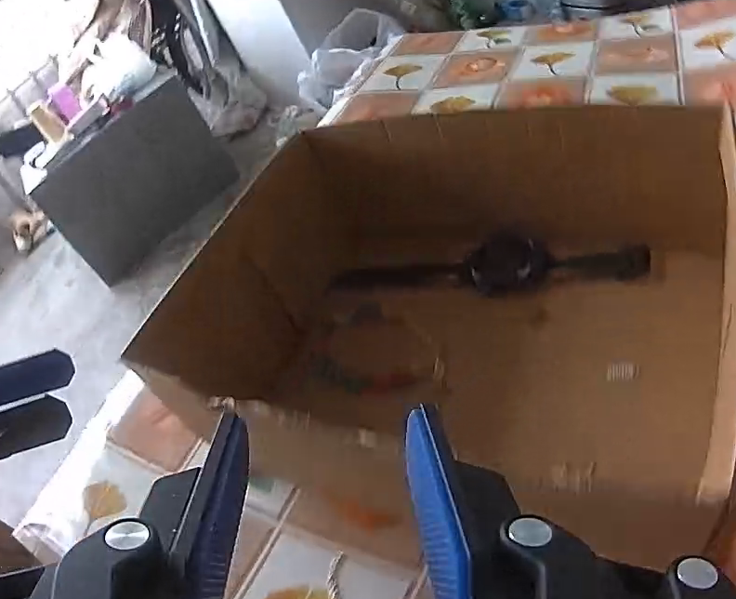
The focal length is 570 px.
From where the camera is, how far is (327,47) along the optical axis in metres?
1.713

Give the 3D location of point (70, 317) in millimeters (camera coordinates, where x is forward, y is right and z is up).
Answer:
(1629, -937, -61)

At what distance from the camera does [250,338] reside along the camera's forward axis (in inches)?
14.91

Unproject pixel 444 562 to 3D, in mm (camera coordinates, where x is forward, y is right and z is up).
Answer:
(83, 13, -41)

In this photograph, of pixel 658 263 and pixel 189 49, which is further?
pixel 189 49

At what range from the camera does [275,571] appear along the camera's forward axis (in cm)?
30.1

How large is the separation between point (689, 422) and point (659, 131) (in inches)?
6.33

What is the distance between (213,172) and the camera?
1718mm

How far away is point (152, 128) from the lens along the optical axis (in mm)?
1530

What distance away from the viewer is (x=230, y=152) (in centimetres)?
194.1

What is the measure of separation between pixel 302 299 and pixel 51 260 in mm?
1981

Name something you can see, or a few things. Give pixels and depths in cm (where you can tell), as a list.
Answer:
- box (516,148): 34.6 cm
- grey cabinet (133,175): 155.3 cm
- thin beaded bracelet (376,362)

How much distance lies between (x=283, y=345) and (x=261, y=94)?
1812 mm

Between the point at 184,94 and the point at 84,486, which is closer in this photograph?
the point at 84,486

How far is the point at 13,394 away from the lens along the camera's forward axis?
215 millimetres

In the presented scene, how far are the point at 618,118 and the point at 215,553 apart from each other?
1.009ft

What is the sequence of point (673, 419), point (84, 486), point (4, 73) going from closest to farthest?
point (673, 419), point (84, 486), point (4, 73)

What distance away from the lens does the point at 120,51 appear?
5.314 ft
